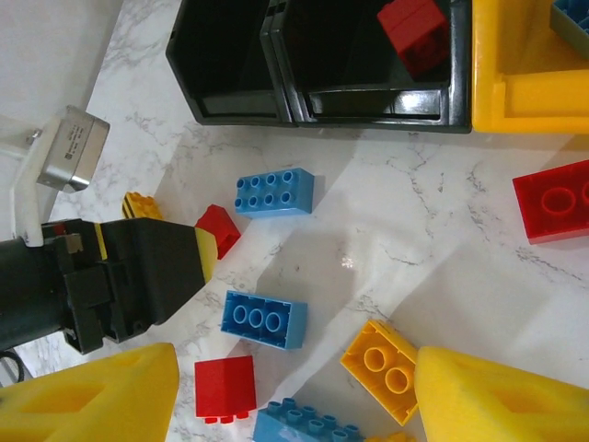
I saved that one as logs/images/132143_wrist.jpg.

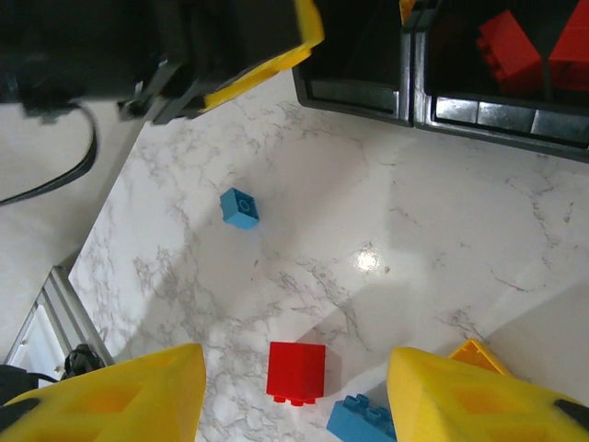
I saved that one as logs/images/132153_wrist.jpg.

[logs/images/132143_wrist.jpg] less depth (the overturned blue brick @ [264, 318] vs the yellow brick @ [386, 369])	the yellow brick
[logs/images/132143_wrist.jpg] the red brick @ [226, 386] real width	4.4cm
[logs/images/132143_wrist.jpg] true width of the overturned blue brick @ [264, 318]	3.2cm
